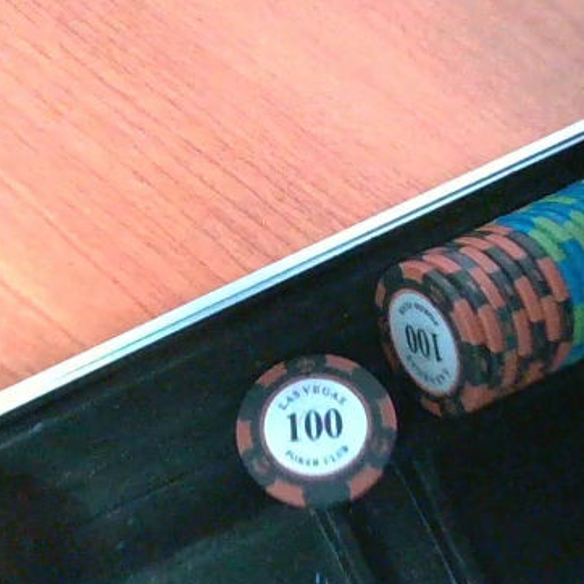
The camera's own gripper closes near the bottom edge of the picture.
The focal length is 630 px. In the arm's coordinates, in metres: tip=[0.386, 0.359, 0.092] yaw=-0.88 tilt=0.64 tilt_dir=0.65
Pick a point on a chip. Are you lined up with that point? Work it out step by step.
Chip: at (315, 429)
Where the gripper would land, going straight down: (273, 527)
Error right in the picture ≈ 0.010 m
Error up in the picture ≈ 0.024 m
Picture right, in the arm's axes = (cos(yaw), sin(yaw)) = (cos(-0.88), sin(-0.88)) = (0.637, -0.771)
Picture up, in the arm's axes = (-sin(yaw), cos(yaw)) = (0.771, 0.637)
Move = error right × picture right + error up × picture up = 0.010 × (0.637, -0.771) + 0.024 × (0.771, 0.637) = (0.025, 0.008) m
Target = tip + move = (0.386, 0.359) + (0.025, 0.008) = (0.411, 0.367) m
Length of the move = √(0.025² + 0.008²) = 0.026 m
Lined up (within 0.02 m)? 0.026 ≥ 0.02, so no
